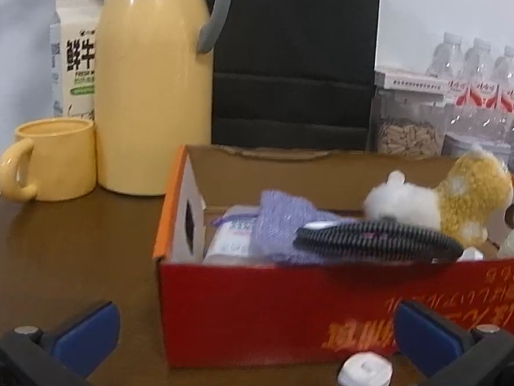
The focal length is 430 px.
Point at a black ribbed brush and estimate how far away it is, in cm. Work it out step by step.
Location: (376, 242)
Opposite edges: (377, 262), (378, 220)
Size in pixels = √((378 − 377)² + (262 − 220)²) = 42 px
True size ≈ 1.9 cm
Depth = focal length × true size / size in pixels = 430 × 1.9 / 42 = 19.5 cm
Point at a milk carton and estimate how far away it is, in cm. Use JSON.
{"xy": [75, 60], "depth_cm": 49.5}
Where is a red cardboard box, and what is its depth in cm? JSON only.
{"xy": [376, 303], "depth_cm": 21.8}
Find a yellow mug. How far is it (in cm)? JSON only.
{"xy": [52, 161], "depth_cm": 42.6}
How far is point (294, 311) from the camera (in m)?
0.214
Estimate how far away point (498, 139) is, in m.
0.669
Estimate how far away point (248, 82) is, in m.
0.580
